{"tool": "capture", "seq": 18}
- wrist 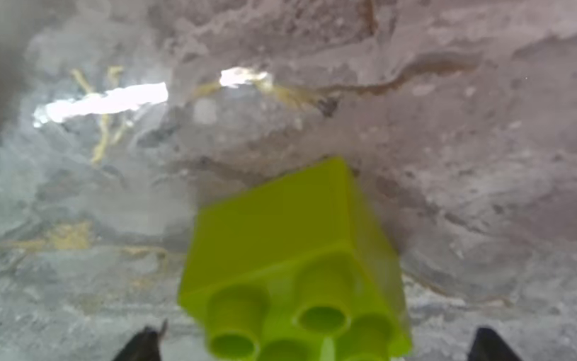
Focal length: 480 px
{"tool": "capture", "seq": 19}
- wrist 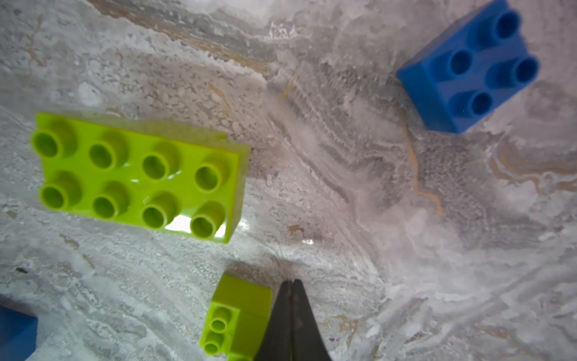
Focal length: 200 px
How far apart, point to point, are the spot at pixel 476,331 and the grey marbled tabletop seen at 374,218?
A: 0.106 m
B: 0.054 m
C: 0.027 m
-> A: 0.106 m
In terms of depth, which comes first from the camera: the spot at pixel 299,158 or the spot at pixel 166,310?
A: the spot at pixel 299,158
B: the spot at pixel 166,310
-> A: the spot at pixel 299,158
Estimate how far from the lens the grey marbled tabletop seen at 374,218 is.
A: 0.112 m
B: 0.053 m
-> A: 0.112 m
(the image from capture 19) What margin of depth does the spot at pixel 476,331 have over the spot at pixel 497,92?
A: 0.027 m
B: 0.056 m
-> B: 0.056 m
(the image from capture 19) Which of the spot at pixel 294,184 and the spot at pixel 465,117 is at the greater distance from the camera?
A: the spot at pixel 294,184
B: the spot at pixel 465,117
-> A: the spot at pixel 294,184
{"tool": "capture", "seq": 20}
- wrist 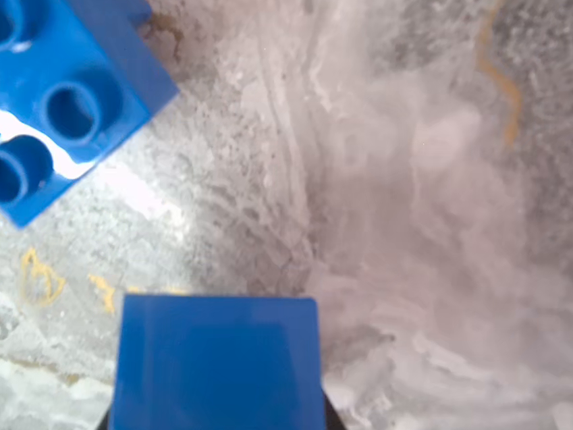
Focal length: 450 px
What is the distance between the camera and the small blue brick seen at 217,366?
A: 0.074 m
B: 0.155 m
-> A: 0.074 m
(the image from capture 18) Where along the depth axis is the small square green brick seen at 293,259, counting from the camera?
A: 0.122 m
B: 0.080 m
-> B: 0.080 m
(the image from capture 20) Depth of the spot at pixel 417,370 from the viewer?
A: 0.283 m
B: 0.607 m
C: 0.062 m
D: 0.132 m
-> D: 0.132 m
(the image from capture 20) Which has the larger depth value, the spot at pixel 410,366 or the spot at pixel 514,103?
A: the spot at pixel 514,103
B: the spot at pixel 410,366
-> B: the spot at pixel 410,366
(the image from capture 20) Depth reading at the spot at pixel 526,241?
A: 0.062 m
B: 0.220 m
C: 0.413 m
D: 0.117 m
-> D: 0.117 m
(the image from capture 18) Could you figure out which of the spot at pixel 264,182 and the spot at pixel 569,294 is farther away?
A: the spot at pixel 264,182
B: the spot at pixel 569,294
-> B: the spot at pixel 569,294
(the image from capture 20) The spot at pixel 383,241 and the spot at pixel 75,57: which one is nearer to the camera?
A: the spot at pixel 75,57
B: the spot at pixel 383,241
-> A: the spot at pixel 75,57
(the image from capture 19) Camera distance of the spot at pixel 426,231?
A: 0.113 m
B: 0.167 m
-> A: 0.113 m
